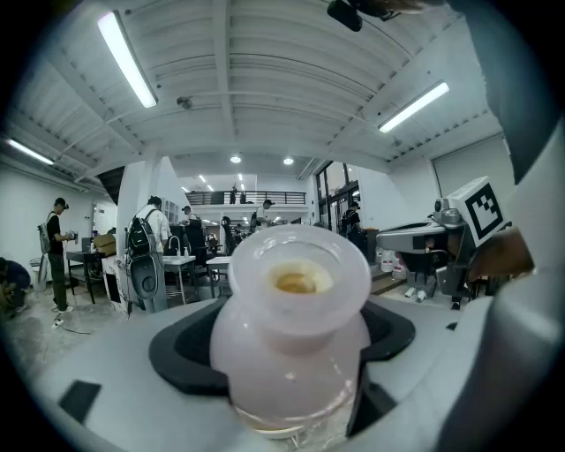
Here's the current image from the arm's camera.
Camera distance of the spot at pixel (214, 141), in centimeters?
Its depth is about 186 cm.
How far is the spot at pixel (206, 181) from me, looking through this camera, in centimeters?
The spot at pixel (206, 181) sits about 690 cm away.
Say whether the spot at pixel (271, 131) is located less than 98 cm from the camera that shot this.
No.
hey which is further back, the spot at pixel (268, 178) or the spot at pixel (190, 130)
The spot at pixel (268, 178) is further away.
